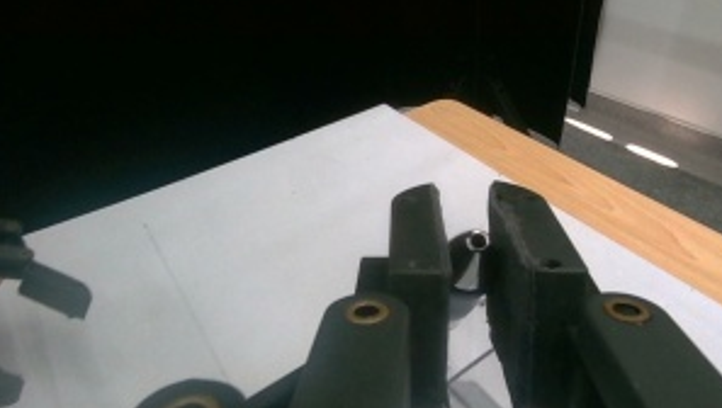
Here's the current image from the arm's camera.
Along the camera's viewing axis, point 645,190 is 148.8 centimetres out.
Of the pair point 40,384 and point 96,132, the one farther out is point 96,132.
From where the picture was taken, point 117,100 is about 101.4 centimetres away.
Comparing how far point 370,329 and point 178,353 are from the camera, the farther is point 178,353.
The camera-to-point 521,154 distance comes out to 56.3 centimetres.
